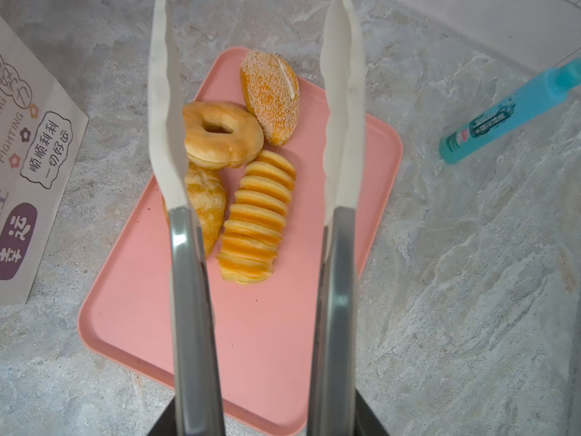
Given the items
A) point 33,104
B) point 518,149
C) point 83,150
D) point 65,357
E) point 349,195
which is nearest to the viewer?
point 349,195

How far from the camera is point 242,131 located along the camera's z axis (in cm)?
29.4

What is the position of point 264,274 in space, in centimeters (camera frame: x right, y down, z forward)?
(-2.9, 5.8, 28.9)

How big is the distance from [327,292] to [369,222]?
303 mm

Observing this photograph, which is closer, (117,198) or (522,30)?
(117,198)

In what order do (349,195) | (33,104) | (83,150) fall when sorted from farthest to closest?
(83,150), (33,104), (349,195)

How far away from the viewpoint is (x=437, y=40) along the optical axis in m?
0.452

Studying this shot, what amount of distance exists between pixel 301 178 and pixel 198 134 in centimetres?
13.6

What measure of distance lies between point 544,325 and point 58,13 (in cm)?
73.7

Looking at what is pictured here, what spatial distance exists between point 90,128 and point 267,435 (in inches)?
15.19

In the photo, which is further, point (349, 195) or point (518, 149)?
point (518, 149)

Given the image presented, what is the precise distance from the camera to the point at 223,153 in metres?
0.268

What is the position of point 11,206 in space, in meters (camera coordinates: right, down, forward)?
(-0.257, -0.011, 0.229)

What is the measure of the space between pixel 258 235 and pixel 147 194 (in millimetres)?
139

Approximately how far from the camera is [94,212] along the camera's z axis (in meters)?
0.295

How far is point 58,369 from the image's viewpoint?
0.256 meters

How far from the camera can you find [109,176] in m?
0.307

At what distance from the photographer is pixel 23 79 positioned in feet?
0.731

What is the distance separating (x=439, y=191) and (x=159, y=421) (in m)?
0.417

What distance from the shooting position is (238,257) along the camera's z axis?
282mm

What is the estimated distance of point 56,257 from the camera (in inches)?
10.90

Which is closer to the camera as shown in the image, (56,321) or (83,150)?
(56,321)

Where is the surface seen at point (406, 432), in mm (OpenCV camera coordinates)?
(136, 236, 320)
